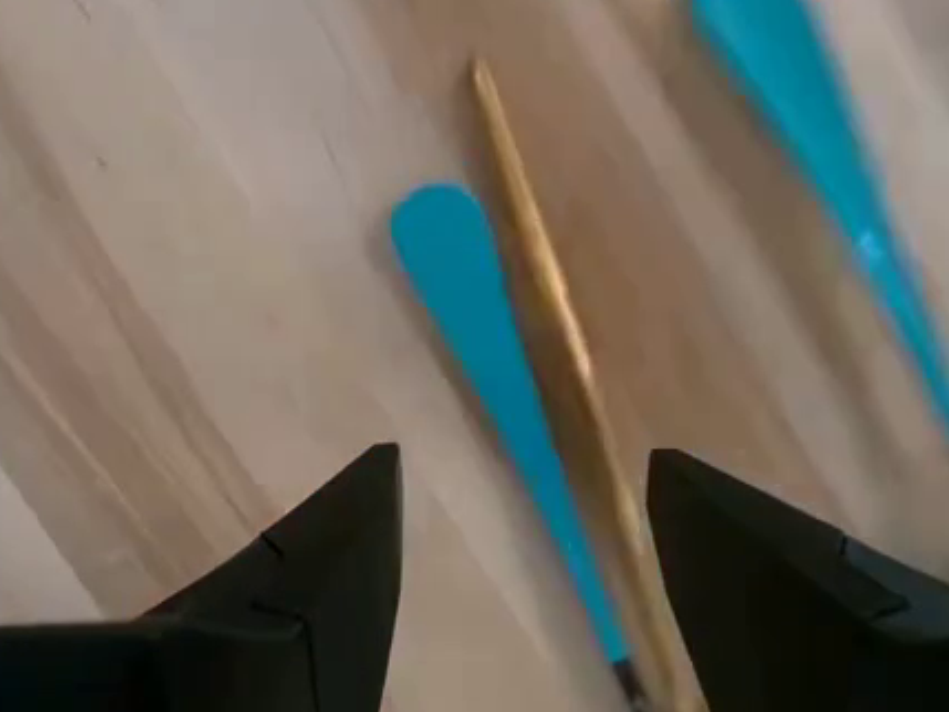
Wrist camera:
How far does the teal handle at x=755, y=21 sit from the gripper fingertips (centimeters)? 10.7 centimetres
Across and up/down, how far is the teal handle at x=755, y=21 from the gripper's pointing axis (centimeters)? right by 4.8 centimetres; up by 6.8 centimetres
